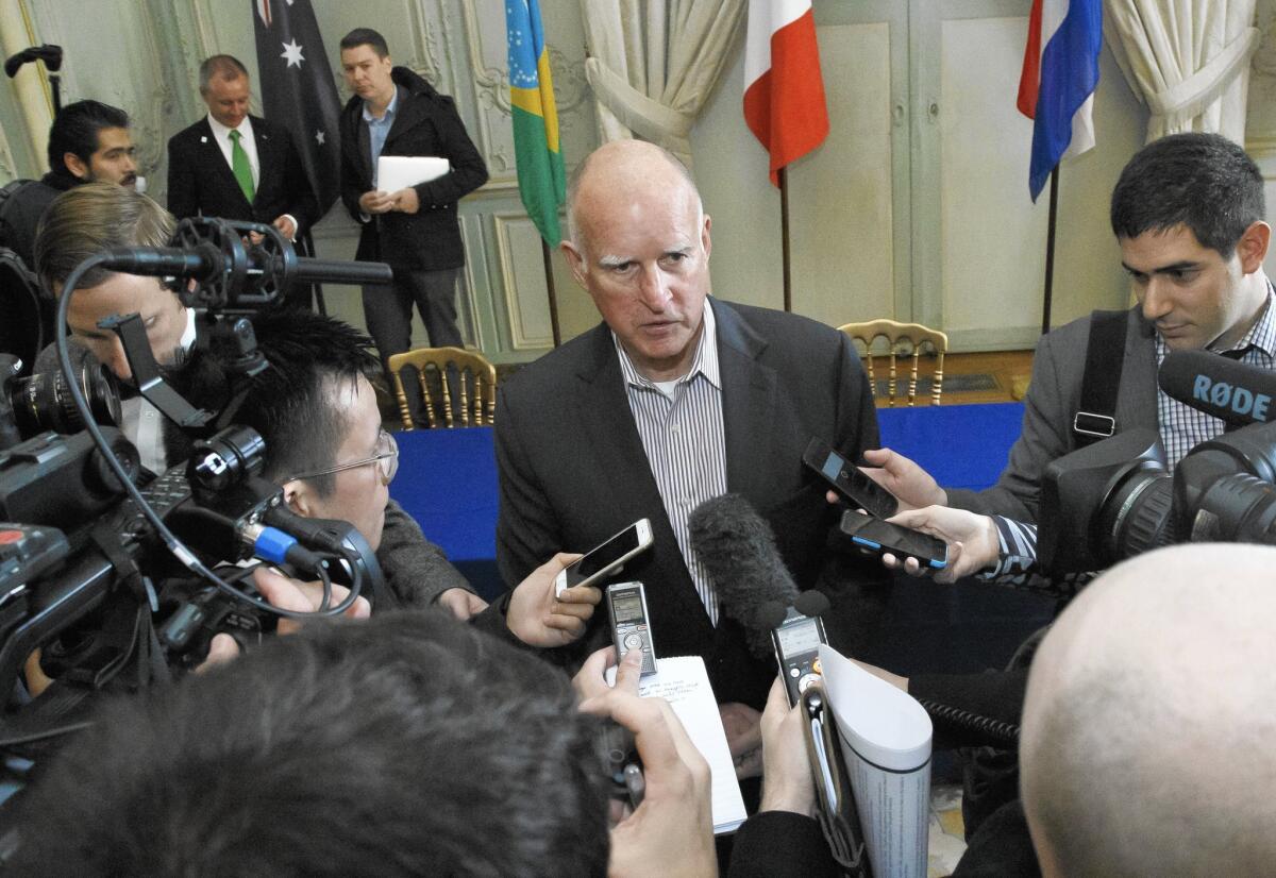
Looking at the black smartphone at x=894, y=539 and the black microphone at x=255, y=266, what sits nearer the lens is the black microphone.
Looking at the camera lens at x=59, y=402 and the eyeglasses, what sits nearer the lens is the camera lens.
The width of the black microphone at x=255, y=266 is two centimetres.
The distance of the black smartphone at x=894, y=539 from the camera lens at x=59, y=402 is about ninety-five centimetres.
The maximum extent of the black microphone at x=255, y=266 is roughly twenty-six centimetres.
